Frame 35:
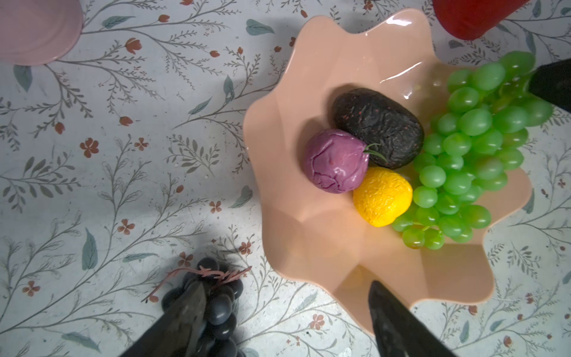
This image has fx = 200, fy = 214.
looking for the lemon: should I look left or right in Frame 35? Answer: right
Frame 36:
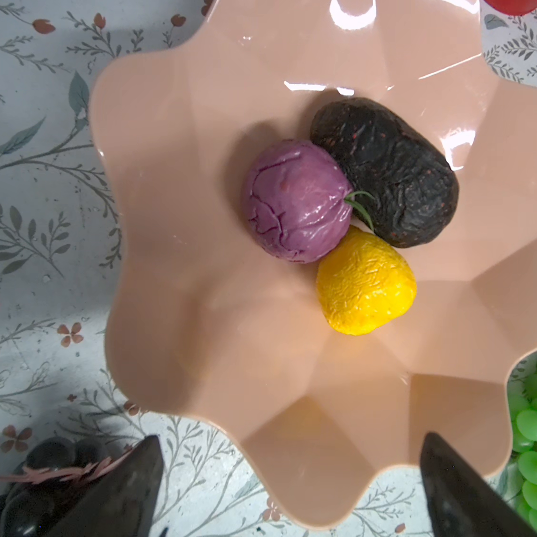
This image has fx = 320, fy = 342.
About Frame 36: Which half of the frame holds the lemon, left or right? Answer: right
